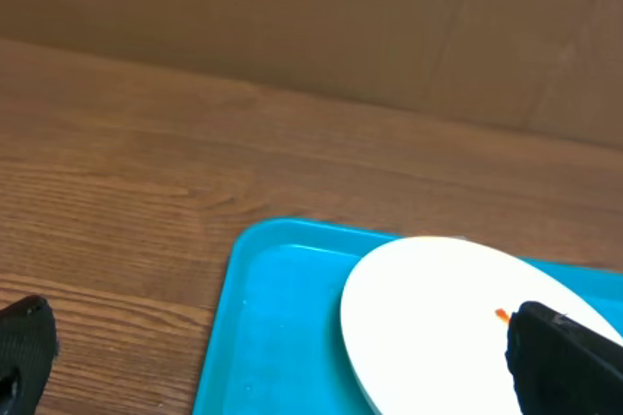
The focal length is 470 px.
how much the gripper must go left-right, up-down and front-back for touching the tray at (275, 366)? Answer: left 0.5 cm / down 15.5 cm / forward 11.8 cm
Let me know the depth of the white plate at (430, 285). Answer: 34.0 cm
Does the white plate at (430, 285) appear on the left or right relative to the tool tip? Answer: right
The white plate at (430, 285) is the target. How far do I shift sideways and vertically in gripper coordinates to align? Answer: right 10.6 cm / down 16.2 cm
